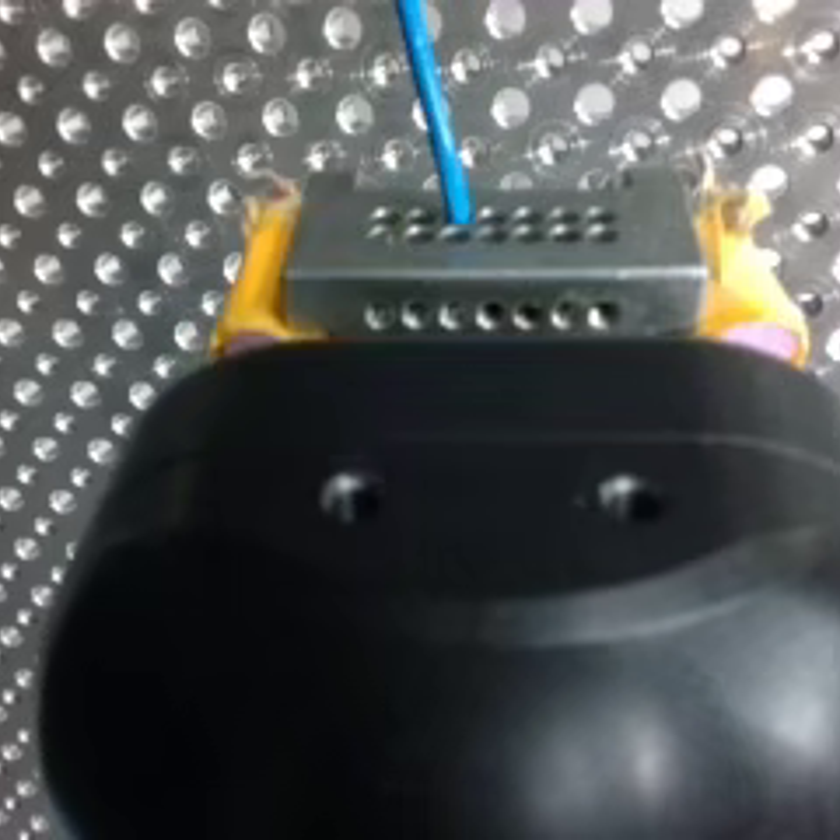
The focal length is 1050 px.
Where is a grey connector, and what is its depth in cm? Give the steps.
Position in the image: (575, 260)
Edges: (292, 253), (701, 253)
Size in the image = 701 - 292 = 409 px
True size ~ 4.6 cm
Distance from the camera = focal length * true size / size in the image = 1050 * 4.6 / 409 = 11.8 cm
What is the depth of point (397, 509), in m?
0.075
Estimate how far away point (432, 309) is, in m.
0.118
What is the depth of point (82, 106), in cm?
28.4
